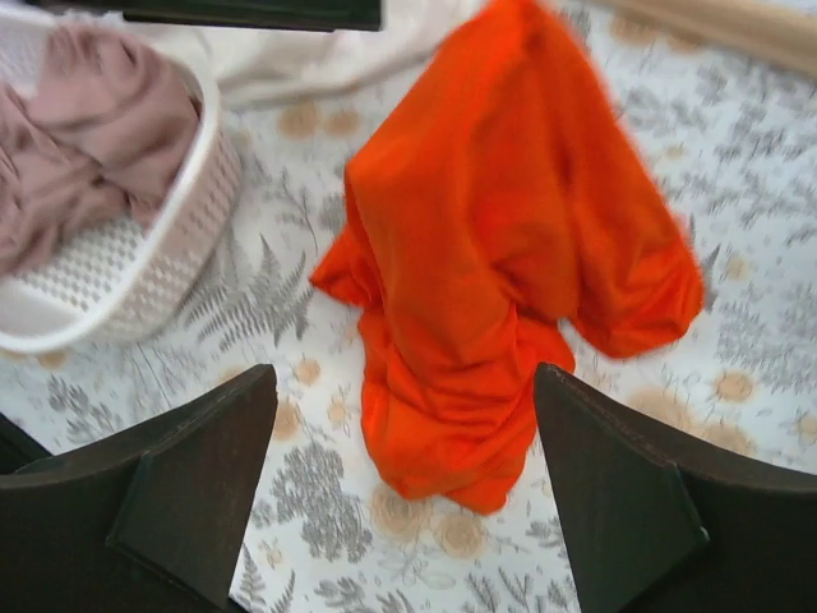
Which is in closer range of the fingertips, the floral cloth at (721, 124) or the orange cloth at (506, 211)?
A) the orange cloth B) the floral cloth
A
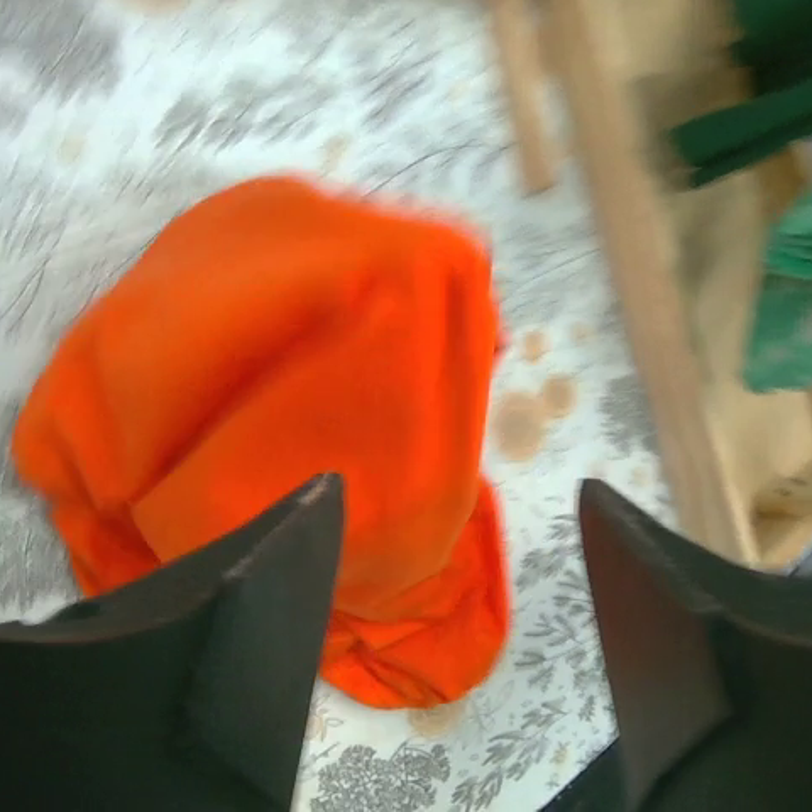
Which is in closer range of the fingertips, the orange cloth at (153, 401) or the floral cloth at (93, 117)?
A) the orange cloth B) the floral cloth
A
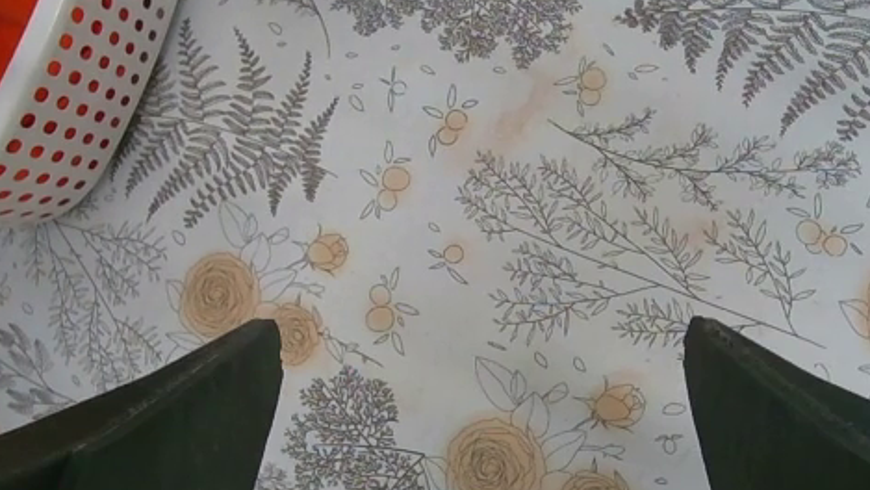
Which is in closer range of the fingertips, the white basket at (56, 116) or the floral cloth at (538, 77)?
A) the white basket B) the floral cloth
B
